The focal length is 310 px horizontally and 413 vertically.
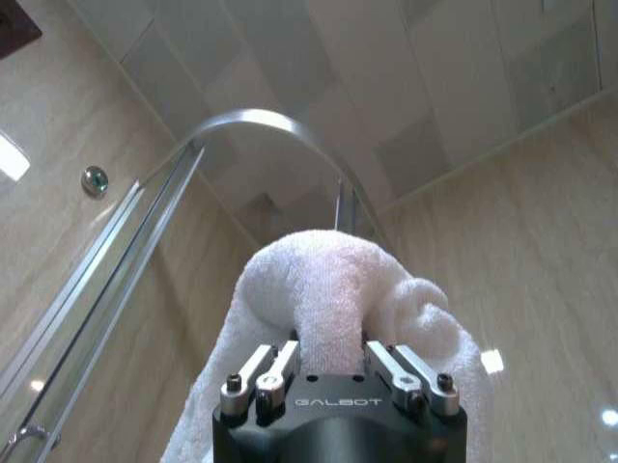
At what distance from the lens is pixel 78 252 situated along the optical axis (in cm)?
116.4

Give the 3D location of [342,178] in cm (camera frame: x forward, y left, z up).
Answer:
(125.6, -12.0, 17.0)

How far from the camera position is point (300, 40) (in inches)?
54.58

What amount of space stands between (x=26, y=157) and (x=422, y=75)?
1567 millimetres

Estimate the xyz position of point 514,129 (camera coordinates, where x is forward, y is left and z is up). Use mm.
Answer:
(1454, -939, 369)

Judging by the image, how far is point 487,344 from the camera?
1.09 meters

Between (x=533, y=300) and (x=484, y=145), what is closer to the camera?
(x=533, y=300)

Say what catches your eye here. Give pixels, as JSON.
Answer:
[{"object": "towel", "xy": [328, 280]}]

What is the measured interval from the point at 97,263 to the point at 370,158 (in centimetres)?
125.8

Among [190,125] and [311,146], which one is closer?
[311,146]

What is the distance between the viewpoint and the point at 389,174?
1647 millimetres

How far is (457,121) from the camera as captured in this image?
1.47 m

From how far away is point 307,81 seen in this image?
4.824 feet

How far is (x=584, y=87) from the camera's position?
52.51 inches

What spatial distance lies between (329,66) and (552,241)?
40.79 inches

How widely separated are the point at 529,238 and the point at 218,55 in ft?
4.75

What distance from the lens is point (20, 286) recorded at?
1004 millimetres

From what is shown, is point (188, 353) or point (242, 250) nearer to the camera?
point (188, 353)
